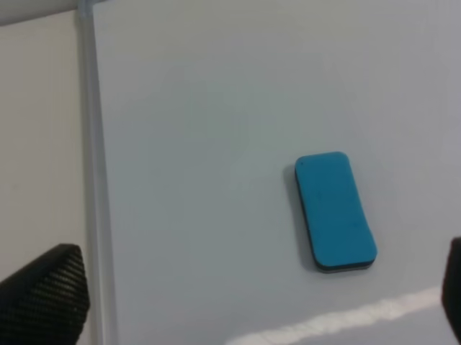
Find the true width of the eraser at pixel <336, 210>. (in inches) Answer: 2.0 inches
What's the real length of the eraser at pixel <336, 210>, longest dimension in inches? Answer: 4.3 inches
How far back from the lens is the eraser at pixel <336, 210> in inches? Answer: 15.3 inches
